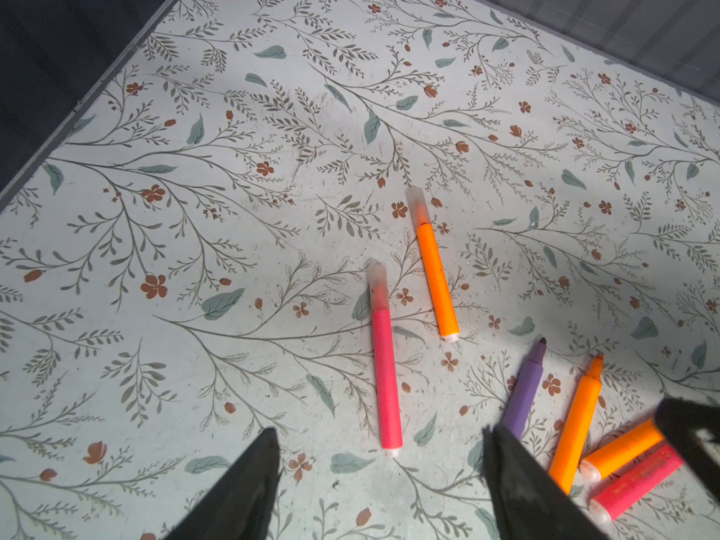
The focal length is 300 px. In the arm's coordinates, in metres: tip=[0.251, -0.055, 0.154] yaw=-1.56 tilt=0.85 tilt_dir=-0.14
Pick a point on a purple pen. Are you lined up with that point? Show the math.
Purple pen: at (515, 417)
Spot straight below the gripper: (346, 416)
Gap right in the image ~ 0.131 m
Gap up in the image ~ -0.002 m
Image right, in the arm's axes = (cos(yaw), sin(yaw)) = (cos(-1.56), sin(-1.56)) = (0.011, -1.000)
Image up, in the arm's axes = (-sin(yaw), cos(yaw)) = (1.000, 0.011)
Move = gap right * image right + gap up * image up = 0.131 * (0.011, -1.000) + (-0.002) * (1.000, 0.011) = (-0.001, -0.131) m
New position = tip + move = (0.251, -0.055) + (-0.001, -0.131) = (0.250, -0.186) m
Length of the move = sqrt((-0.001)**2 + (-0.131)**2) = 0.131 m
Lined up (within 0.02 m)? 0.131 >= 0.02, so no
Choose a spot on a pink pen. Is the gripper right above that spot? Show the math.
Pink pen: at (380, 316)
Spot straight below the gripper: (346, 416)
Gap right in the image ~ 0.024 m
Gap up in the image ~ 0.069 m
Image right, in the arm's axes = (cos(yaw), sin(yaw)) = (cos(-1.56), sin(-1.56)) = (0.011, -1.000)
Image up, in the arm's axes = (-sin(yaw), cos(yaw)) = (1.000, 0.011)
Move = gap right * image right + gap up * image up = 0.024 * (0.011, -1.000) + 0.069 * (1.000, 0.011) = (0.069, -0.023) m
New position = tip + move = (0.251, -0.055) + (0.069, -0.023) = (0.320, -0.078) m
Length of the move = sqrt(0.069**2 + (-0.023)**2) = 0.073 m
Lined up (within 0.02 m)? 0.073 >= 0.02, so no
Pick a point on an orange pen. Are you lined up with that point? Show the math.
Orange pen: at (450, 330)
Spot straight below the gripper: (346, 416)
Gap right in the image ~ 0.081 m
Gap up in the image ~ 0.058 m
Image right, in the arm's axes = (cos(yaw), sin(yaw)) = (cos(-1.56), sin(-1.56)) = (0.011, -1.000)
Image up, in the arm's axes = (-sin(yaw), cos(yaw)) = (1.000, 0.011)
Move = gap right * image right + gap up * image up = 0.081 * (0.011, -1.000) + 0.058 * (1.000, 0.011) = (0.059, -0.080) m
New position = tip + move = (0.251, -0.055) + (0.059, -0.080) = (0.310, -0.135) m
Length of the move = sqrt(0.059**2 + (-0.080)**2) = 0.099 m
Lined up (within 0.02 m)? 0.099 >= 0.02, so no
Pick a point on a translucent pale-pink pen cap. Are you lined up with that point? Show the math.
Translucent pale-pink pen cap: at (416, 203)
Spot straight below the gripper: (346, 416)
Gap right in the image ~ 0.059 m
Gap up in the image ~ 0.171 m
Image right, in the arm's axes = (cos(yaw), sin(yaw)) = (cos(-1.56), sin(-1.56)) = (0.011, -1.000)
Image up, in the arm's axes = (-sin(yaw), cos(yaw)) = (1.000, 0.011)
Move = gap right * image right + gap up * image up = 0.059 * (0.011, -1.000) + 0.171 * (1.000, 0.011) = (0.172, -0.057) m
New position = tip + move = (0.251, -0.055) + (0.172, -0.057) = (0.423, -0.112) m
Length of the move = sqrt(0.172**2 + (-0.057)**2) = 0.181 m
Lined up (within 0.02 m)? 0.181 >= 0.02, so no
